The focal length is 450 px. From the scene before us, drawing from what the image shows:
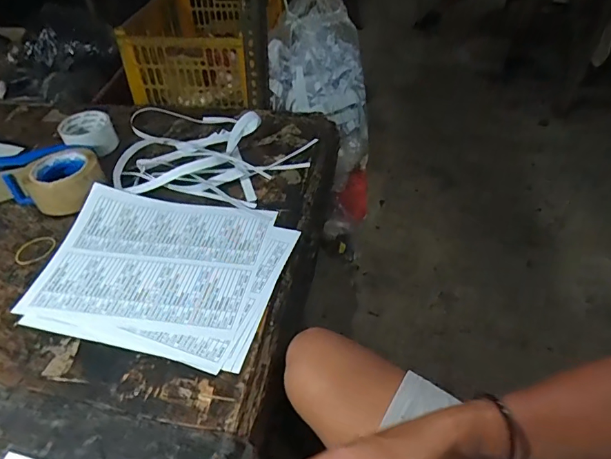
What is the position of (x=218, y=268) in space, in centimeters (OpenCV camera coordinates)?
(-11.1, 5.0, 57.7)

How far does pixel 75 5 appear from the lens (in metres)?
1.11

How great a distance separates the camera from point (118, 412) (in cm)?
45.0

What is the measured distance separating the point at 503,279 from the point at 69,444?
1.43 m

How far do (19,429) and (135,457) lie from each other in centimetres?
12.5

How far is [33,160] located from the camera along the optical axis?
0.68m

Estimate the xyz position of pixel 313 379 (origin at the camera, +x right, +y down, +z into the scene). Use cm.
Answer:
(0.9, 15.7, 47.0)

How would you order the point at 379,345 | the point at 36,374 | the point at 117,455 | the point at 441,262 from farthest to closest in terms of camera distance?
the point at 441,262, the point at 379,345, the point at 36,374, the point at 117,455

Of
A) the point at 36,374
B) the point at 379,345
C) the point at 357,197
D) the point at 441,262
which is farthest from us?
the point at 441,262

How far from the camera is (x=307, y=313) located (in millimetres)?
1413

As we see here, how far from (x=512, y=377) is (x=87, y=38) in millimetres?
1429

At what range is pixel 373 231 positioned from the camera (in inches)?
70.33

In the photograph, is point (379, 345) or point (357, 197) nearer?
point (357, 197)

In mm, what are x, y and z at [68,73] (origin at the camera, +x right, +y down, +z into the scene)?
(-586, -387, 1134)

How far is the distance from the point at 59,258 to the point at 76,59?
0.71 meters

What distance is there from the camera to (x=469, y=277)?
1547 millimetres

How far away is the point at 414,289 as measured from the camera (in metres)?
1.47

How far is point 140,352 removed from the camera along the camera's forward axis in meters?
0.50

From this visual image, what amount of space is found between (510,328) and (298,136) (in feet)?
3.12

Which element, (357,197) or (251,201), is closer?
(251,201)

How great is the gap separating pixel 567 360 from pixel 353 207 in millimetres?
802

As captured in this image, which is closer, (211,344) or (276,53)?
(211,344)

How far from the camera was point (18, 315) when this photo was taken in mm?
546
